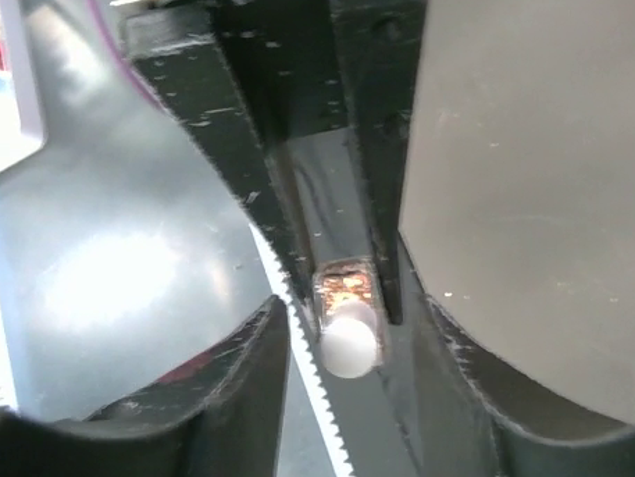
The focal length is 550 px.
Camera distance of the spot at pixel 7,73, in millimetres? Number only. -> 644
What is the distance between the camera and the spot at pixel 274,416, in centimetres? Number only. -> 12.5
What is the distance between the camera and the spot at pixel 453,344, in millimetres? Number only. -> 106
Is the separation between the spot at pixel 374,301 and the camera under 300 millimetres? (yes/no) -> Yes
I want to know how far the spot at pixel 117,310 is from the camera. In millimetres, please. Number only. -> 582
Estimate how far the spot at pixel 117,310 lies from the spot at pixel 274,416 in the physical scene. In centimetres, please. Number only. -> 49.8
